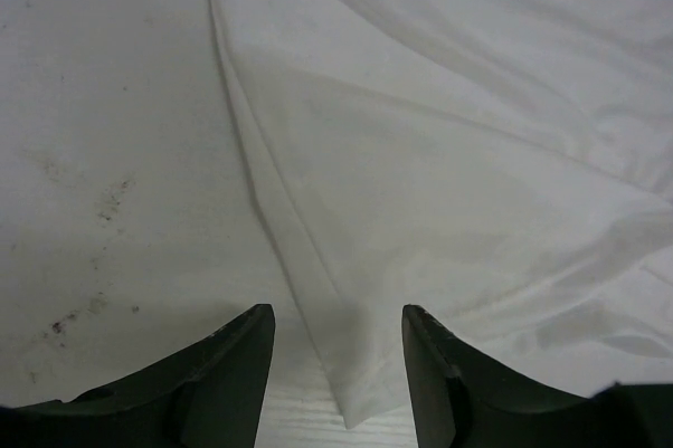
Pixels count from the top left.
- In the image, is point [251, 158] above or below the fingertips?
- Point [251, 158] appears above the fingertips in the image.
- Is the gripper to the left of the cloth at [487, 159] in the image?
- yep
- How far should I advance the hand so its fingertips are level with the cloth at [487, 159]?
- Still 0.076 metres.
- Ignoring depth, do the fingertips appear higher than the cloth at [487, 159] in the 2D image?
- Nope.
